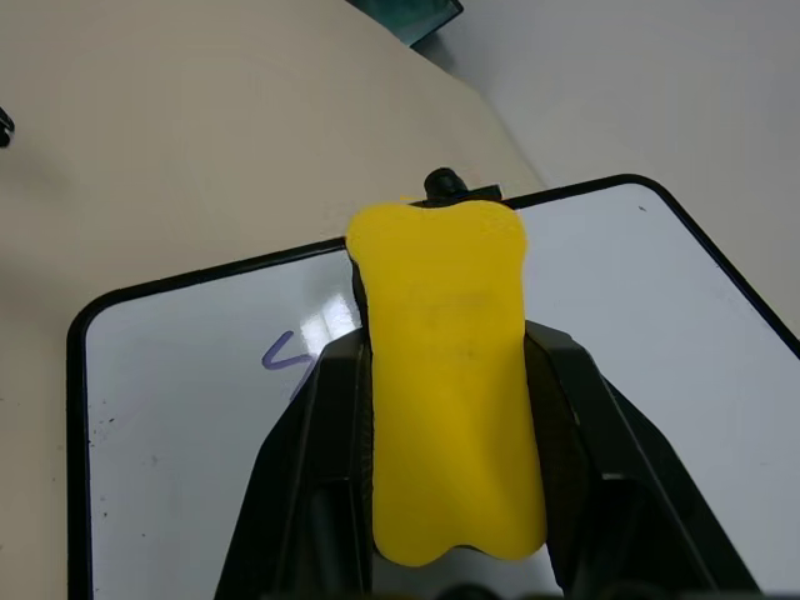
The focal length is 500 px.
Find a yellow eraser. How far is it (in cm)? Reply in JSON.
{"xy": [456, 481], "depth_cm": 8.2}
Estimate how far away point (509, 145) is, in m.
0.858
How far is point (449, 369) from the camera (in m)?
0.089
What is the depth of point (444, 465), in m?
0.083
